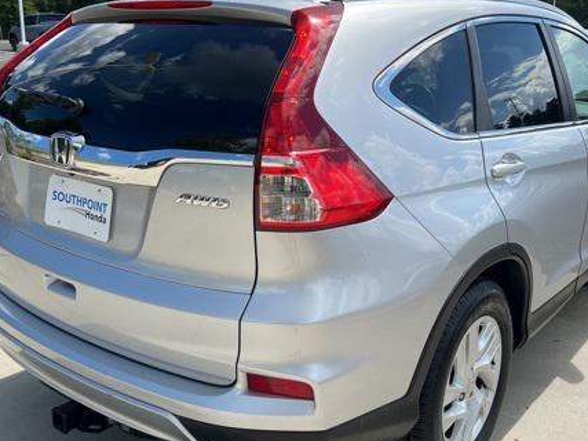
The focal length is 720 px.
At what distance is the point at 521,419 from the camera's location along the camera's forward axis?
3.19 m

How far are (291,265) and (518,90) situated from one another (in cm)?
155

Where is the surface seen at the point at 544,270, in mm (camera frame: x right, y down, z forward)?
(1075, 216, 3094)

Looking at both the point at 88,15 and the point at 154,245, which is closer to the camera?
the point at 154,245

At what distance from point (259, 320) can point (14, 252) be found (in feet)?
3.67

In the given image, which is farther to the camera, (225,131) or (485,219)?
(485,219)

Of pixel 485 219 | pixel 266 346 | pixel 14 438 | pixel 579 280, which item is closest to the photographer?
pixel 266 346

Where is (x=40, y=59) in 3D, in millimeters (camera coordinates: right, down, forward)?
(-980, -621, 2786)

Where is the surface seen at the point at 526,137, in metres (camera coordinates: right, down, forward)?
(0.94, -0.34, 2.92)

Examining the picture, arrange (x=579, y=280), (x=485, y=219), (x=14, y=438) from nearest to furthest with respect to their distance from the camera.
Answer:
(x=485, y=219)
(x=14, y=438)
(x=579, y=280)

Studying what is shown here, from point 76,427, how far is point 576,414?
2.15 m

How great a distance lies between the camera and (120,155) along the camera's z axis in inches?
85.8

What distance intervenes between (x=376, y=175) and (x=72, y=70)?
1.18 meters

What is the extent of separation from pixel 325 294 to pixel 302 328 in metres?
0.12

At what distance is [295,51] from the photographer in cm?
208

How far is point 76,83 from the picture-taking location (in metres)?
2.47

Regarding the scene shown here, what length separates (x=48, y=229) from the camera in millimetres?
2509

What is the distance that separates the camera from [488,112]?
273cm

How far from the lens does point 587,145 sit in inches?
134

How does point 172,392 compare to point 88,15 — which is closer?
point 172,392

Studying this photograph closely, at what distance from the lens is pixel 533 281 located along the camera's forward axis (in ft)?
9.81

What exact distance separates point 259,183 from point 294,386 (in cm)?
57

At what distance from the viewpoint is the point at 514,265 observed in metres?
2.83
